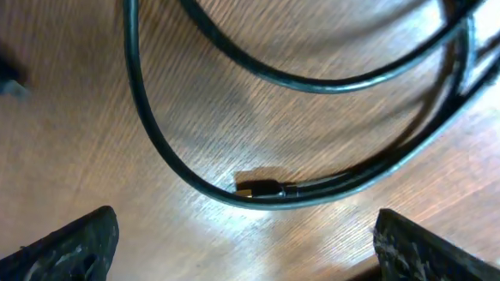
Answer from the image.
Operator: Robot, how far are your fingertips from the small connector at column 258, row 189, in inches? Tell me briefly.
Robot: I'd put it at 3.3 in.
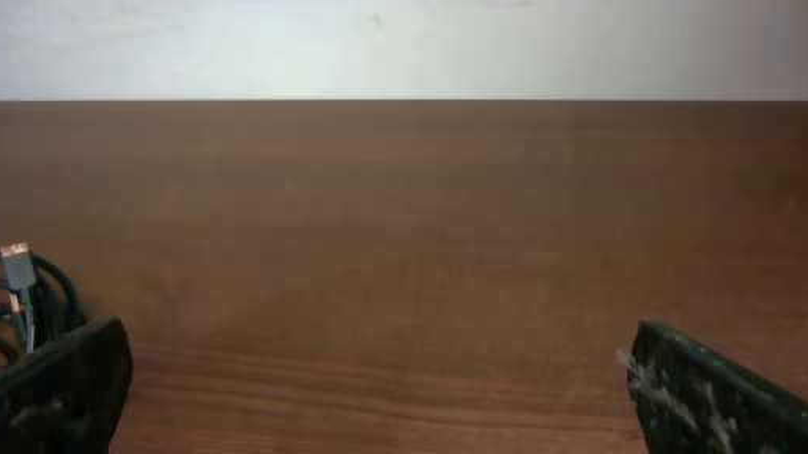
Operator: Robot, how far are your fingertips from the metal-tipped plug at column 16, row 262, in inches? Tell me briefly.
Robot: I'd put it at 11.0 in.
